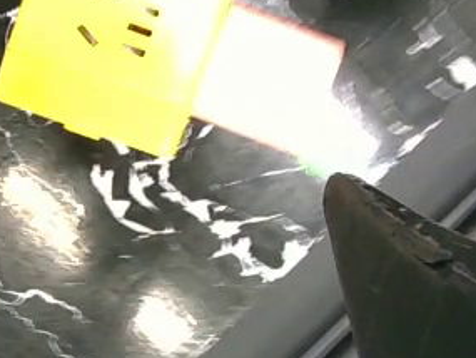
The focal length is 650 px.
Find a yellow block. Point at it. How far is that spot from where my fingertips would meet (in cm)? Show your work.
Where the fingertips would meet: pixel (159, 188), depth ≈ 14.9 cm
Yellow block: pixel (119, 17), depth ≈ 19.5 cm
Ahead = object depth - fingertip depth = 19.5 - 14.9 = 4.6 cm
Right of the fingertips ≈ -1.2 cm
Down from the fingertips ≈ -4.5 cm
Total distance = √(ahead² + right² + down²) = √(4.6² + (-1.2)² + (-4.5)²) = 6.5 cm
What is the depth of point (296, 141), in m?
0.224
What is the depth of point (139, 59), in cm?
19.6
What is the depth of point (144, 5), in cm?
19.4
